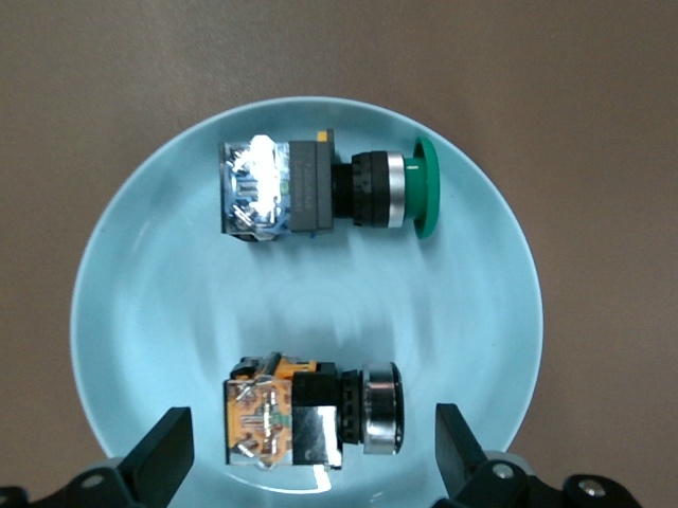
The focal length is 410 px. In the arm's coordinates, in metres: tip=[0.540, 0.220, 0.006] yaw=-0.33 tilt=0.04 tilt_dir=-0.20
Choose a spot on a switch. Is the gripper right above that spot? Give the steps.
Switch: pixel (307, 421)
Where the gripper would land: (316, 413)
Error right in the image ~ -0.003 m
Error up in the image ~ 0.003 m
Image right, in the arm's axes = (cos(yaw), sin(yaw)) = (cos(-0.33), sin(-0.33)) = (0.946, -0.324)
Image up, in the arm's axes = (-sin(yaw), cos(yaw)) = (0.324, 0.946)
Move = error right * image right + error up * image up = -0.003 * (0.946, -0.324) + 0.003 * (0.324, 0.946) = (-0.002, 0.004) m
Target = tip + move = (0.540, 0.220) + (-0.002, 0.004) = (0.538, 0.224) m
Length of the move = sqrt((-0.002)**2 + 0.004**2) = 0.004 m
Lined up (within 0.02 m)? 0.004 < 0.02, so yes
